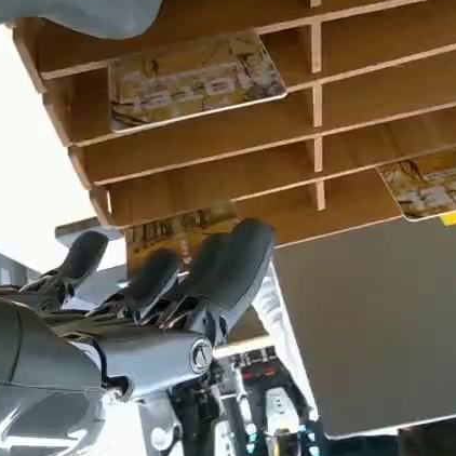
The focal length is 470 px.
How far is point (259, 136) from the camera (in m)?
0.196
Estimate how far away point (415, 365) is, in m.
0.322
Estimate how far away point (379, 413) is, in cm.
31.0
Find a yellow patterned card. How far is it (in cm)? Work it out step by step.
Location: (203, 78)
Edge pixels: (111, 97), (274, 64)
Size in the image = √((274 - 111)² + (97 - 64)²) = 166 px
Physical size ≈ 5.3 cm
Distance from the camera = focal length · physical size / size in the image = 470 · 5.3 / 166 = 15.0 cm
